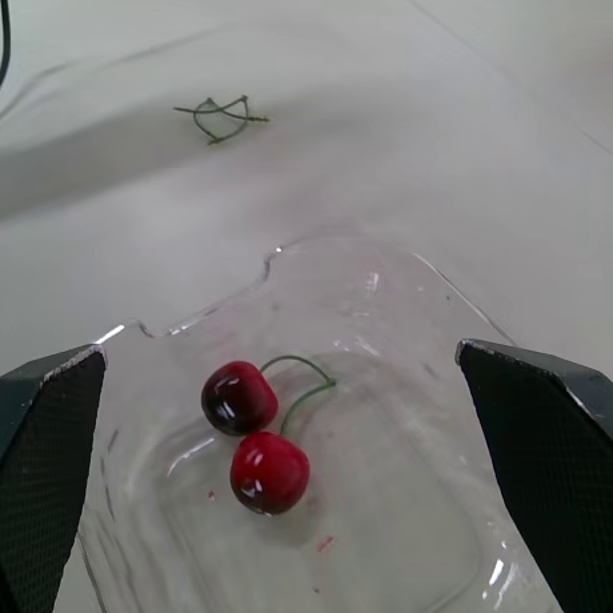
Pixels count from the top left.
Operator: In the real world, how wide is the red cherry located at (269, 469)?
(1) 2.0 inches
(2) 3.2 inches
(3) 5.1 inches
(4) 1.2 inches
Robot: (4)
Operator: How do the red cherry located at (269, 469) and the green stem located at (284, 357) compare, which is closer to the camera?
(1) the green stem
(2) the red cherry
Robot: (2)
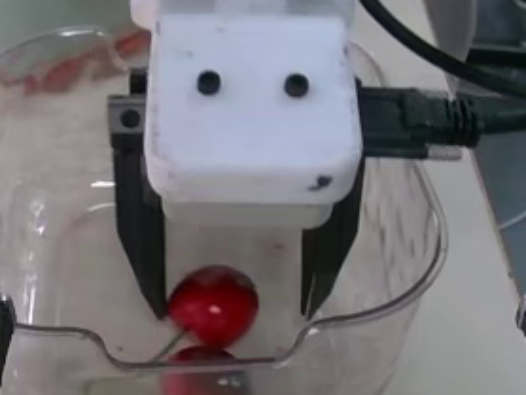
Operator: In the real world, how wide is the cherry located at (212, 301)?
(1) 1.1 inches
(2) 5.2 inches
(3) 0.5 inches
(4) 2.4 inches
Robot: (1)
